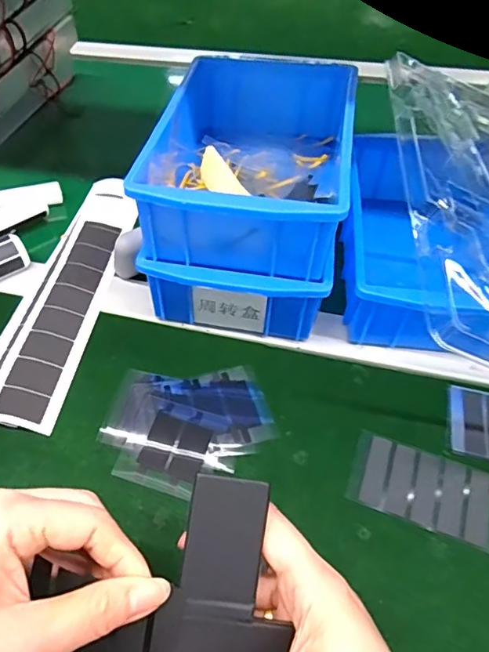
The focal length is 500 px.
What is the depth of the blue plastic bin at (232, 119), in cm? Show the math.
Edge pixels: (126, 175), (350, 175)
Actual size ≈ 16.9 cm
Apparent size = 350 - 126 = 224 px
Depth = focal length · actual size / apparent size = 500 · 16.9 / 224 = 37.7 cm
